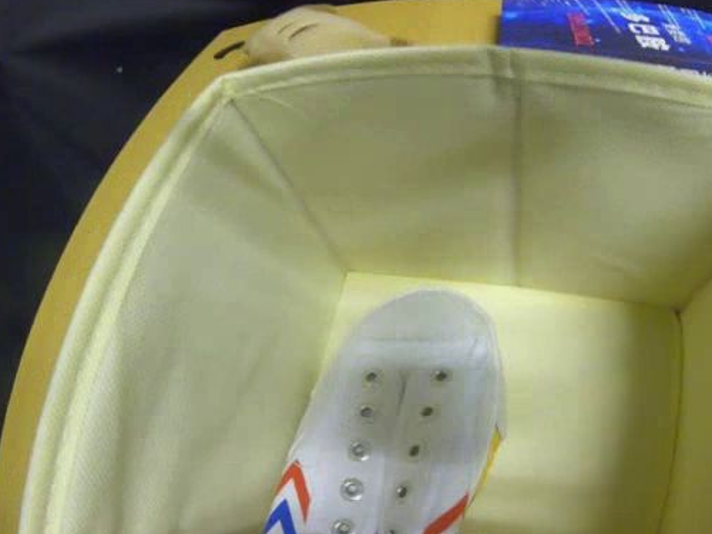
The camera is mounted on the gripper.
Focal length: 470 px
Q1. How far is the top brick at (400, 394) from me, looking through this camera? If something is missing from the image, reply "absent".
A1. absent

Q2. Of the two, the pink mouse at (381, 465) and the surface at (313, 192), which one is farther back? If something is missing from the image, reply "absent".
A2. absent

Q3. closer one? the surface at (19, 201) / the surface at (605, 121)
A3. The surface at (605, 121)

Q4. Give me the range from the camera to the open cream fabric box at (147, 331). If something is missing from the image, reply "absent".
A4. Approx. 5.0 inches

